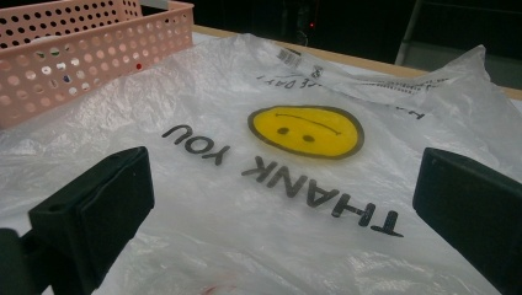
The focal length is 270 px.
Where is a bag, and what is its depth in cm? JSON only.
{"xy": [203, 202], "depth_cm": 20.5}
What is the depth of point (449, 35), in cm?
133.9
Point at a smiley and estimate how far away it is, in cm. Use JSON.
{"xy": [305, 130], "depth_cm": 27.1}
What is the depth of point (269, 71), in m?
0.386
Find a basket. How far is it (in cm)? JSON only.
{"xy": [92, 55], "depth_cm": 31.2}
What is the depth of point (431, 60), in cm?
144.7
